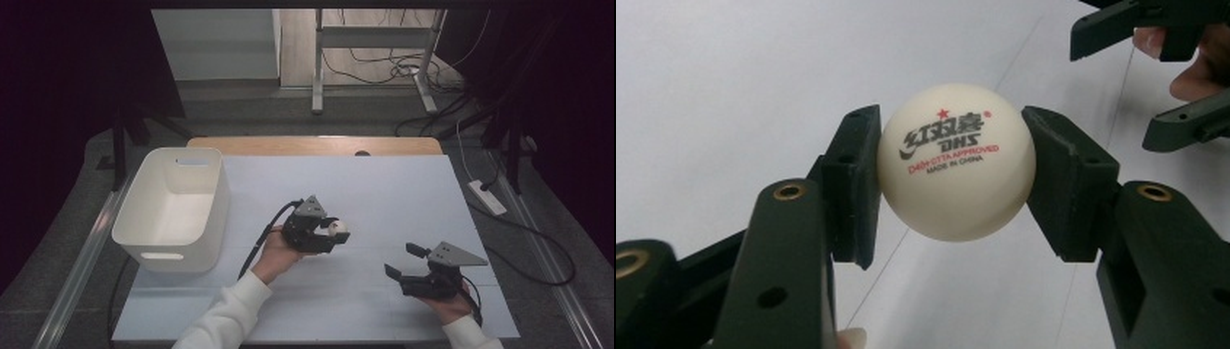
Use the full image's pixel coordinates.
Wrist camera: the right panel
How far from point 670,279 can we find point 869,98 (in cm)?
20.0

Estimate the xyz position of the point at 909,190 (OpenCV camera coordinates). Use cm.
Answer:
(-0.3, 0.4, 8.6)

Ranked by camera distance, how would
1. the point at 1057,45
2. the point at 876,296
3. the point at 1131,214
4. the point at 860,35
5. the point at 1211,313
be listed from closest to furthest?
the point at 1211,313
the point at 1131,214
the point at 876,296
the point at 860,35
the point at 1057,45

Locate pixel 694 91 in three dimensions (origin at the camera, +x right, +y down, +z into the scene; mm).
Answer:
(-146, -53, 225)

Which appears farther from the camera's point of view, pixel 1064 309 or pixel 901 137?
pixel 1064 309

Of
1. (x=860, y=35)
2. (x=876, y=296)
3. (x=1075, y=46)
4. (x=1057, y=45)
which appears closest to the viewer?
(x=876, y=296)

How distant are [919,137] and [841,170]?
20 mm

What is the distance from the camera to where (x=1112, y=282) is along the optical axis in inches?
2.86

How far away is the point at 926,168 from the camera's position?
0.083 metres

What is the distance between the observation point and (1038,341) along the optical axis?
0.564 ft

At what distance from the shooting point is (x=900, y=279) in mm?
178

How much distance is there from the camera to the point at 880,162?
0.094m

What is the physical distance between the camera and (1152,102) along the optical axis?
0.298 m

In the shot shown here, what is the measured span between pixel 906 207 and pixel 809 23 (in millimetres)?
253

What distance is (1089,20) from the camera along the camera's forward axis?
0.203m

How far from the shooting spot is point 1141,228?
0.064 metres

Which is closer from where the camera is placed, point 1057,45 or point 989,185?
point 989,185

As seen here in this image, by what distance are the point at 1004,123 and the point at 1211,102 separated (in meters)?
0.130

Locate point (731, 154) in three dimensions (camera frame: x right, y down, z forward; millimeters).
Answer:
(-111, -12, 203)

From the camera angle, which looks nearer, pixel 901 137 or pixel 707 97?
pixel 901 137

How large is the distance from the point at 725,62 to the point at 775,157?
94 millimetres

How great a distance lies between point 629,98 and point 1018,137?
241mm

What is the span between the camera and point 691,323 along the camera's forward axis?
63 mm
